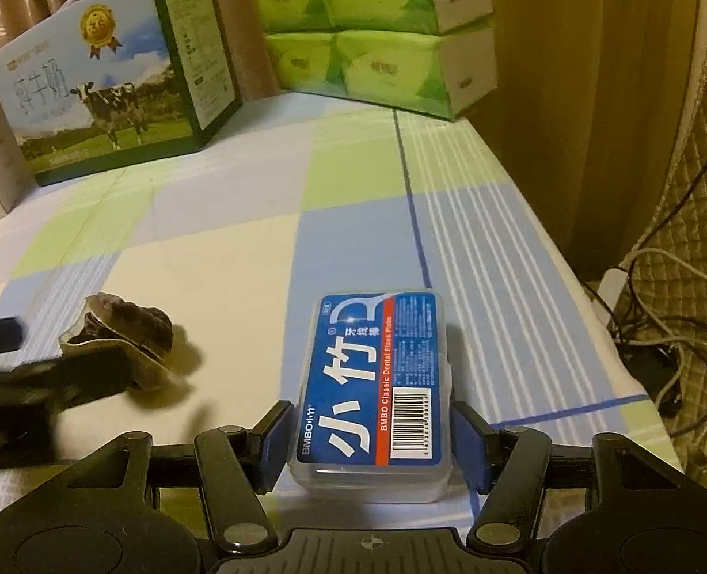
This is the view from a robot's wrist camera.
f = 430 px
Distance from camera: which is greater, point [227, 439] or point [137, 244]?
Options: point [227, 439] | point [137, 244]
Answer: point [137, 244]
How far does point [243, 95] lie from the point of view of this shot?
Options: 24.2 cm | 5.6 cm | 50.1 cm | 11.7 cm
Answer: 50.1 cm
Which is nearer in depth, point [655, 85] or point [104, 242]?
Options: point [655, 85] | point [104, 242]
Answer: point [104, 242]
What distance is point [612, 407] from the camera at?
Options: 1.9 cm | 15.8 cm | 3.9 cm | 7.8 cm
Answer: 15.8 cm
